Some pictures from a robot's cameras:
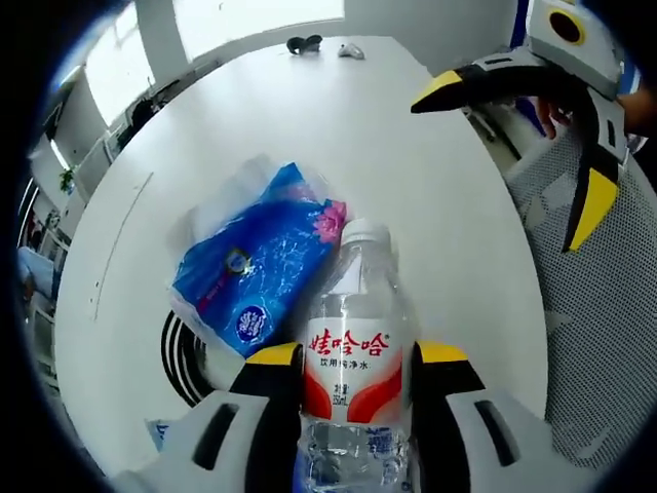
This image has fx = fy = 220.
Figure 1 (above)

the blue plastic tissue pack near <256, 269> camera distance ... 133 millimetres.
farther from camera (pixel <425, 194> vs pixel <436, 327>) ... Pixel <425, 194>.
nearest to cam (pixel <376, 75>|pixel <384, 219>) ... Pixel <384, 219>.
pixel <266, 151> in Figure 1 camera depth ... 238 millimetres.
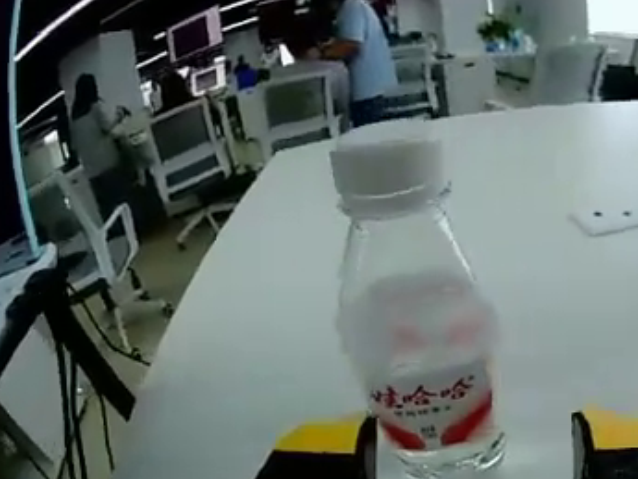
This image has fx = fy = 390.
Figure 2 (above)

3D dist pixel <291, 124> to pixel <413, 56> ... 1127 millimetres.
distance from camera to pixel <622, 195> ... 359 millimetres.
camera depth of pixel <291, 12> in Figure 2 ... 2777 millimetres.
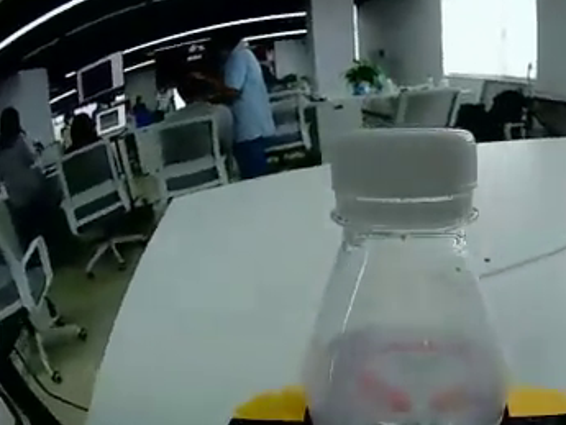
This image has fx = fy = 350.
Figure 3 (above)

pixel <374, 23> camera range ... 5661 millimetres.
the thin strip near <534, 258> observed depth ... 364 millimetres.
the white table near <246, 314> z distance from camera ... 398 millimetres.
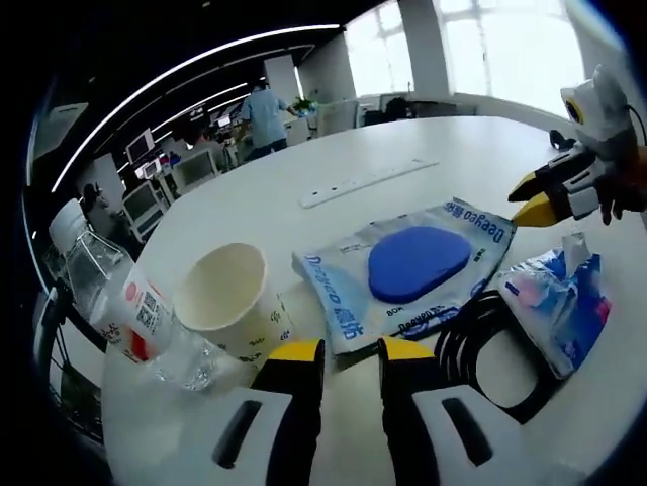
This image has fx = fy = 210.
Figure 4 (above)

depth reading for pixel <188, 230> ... 385 millimetres.
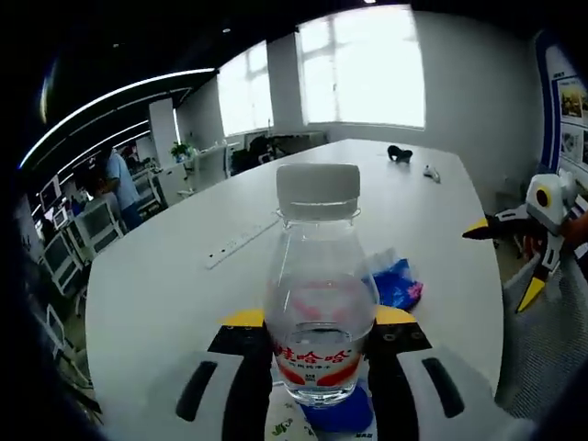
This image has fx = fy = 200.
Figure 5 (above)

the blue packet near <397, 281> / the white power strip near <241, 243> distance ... 355 millimetres.
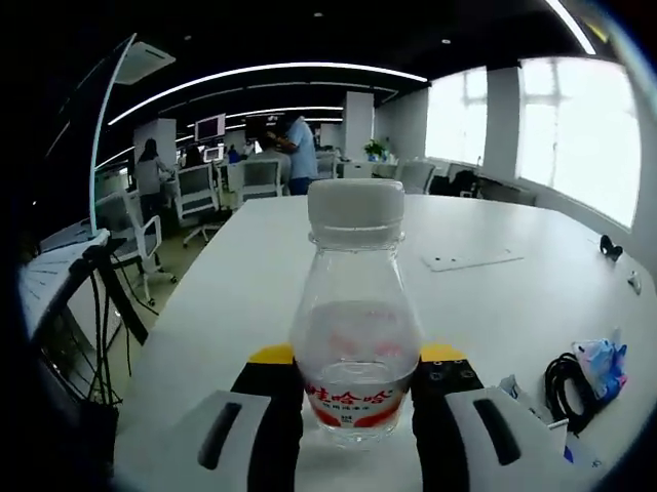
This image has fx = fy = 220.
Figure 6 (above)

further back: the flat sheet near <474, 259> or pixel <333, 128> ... Pixel <333, 128>.
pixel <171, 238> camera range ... 2269 millimetres.
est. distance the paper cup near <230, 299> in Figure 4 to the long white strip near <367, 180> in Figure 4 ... 305 millimetres.
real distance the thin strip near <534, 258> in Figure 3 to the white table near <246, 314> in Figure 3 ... 376 millimetres.
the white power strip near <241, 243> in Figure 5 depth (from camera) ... 450 millimetres.
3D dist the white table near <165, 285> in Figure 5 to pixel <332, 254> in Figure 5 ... 446 millimetres.
